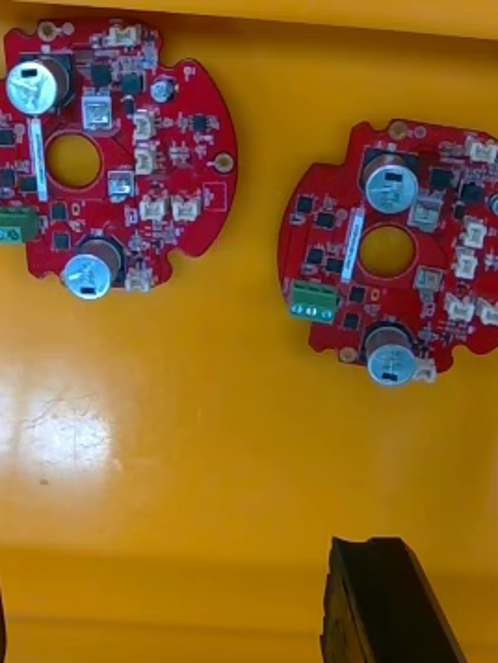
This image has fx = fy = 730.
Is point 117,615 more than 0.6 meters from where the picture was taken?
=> Nope.
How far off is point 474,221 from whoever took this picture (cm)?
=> 24.7 centimeters.
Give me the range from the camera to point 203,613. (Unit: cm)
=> 34.3 centimeters.
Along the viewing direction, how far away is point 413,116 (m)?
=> 0.244 meters.
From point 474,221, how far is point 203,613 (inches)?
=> 8.2 inches.
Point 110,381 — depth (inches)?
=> 11.2 inches.
